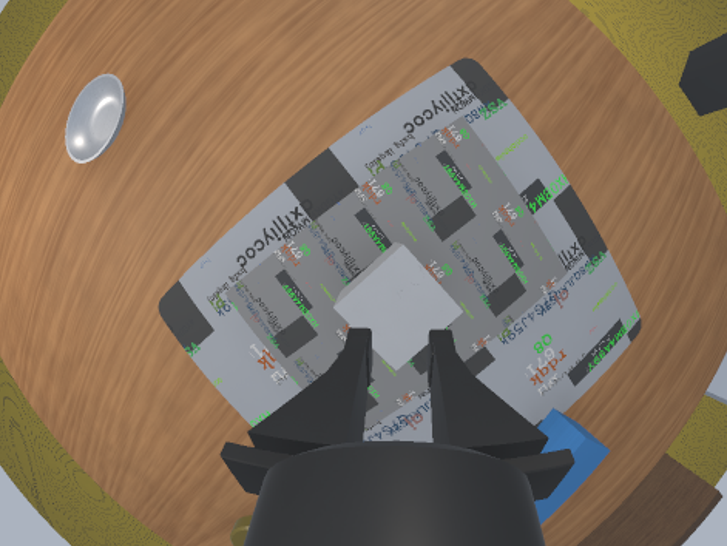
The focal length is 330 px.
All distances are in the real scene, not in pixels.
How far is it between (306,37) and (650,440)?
61.9 centimetres

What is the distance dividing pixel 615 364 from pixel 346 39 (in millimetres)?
412

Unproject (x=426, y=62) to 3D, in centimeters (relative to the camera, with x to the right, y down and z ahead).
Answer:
(5.0, -17.7, 22.9)

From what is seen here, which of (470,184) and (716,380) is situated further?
(716,380)

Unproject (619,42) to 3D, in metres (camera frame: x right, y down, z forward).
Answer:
(1.347, -1.217, 1.018)

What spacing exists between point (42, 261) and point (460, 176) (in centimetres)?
46.2

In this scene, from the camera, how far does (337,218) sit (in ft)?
0.75

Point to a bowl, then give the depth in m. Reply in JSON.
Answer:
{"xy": [94, 119], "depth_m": 0.232}

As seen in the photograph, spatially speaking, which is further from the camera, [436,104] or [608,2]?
[608,2]

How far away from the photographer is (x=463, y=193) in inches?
8.89

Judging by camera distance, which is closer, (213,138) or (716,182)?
(213,138)

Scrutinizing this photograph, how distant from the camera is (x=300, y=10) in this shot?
8.80 inches

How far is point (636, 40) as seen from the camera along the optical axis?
3.305 ft

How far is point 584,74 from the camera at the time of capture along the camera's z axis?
225 millimetres

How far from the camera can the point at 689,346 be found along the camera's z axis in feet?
0.85

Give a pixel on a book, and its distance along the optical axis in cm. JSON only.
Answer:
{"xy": [445, 233], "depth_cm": 23.0}

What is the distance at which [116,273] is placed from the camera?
0.25 metres

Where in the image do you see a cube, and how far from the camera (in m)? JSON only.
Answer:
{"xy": [397, 304], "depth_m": 0.182}

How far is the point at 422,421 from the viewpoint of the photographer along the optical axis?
264 millimetres

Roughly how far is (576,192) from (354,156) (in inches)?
7.83
